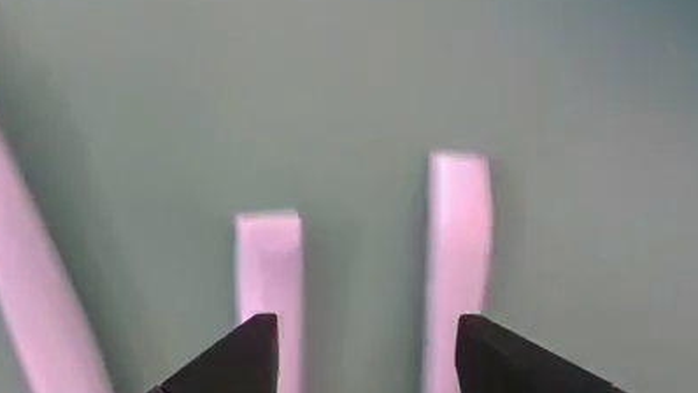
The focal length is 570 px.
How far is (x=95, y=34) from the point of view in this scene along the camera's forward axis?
11.8 cm

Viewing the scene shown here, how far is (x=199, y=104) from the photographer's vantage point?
0.13 meters

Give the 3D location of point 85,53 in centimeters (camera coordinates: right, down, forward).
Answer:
(-5.5, -3.0, 11.8)

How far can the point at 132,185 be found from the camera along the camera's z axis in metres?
0.12

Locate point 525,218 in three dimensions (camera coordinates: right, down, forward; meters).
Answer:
(0.048, 0.006, 0.158)

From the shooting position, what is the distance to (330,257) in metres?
0.14

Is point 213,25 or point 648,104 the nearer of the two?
point 213,25

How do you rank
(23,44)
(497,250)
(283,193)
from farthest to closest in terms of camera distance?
(497,250) > (283,193) > (23,44)

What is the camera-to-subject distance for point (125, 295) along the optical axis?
0.13 metres

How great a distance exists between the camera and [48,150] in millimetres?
118

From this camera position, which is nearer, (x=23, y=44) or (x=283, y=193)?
(x=23, y=44)

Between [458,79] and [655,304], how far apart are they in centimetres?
9.8

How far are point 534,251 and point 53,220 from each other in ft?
0.41

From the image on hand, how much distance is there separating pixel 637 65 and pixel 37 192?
0.15 meters

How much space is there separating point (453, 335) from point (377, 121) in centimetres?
5.8

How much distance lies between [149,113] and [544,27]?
0.326 ft

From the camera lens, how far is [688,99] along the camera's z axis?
6.60 inches

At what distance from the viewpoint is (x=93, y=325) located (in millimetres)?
127

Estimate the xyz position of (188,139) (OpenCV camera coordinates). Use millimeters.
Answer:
(-36, -13, 127)

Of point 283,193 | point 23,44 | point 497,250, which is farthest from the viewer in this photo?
point 497,250

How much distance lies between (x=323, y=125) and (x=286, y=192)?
0.71 inches

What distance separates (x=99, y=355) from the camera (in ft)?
0.41

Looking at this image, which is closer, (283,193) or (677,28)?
(283,193)
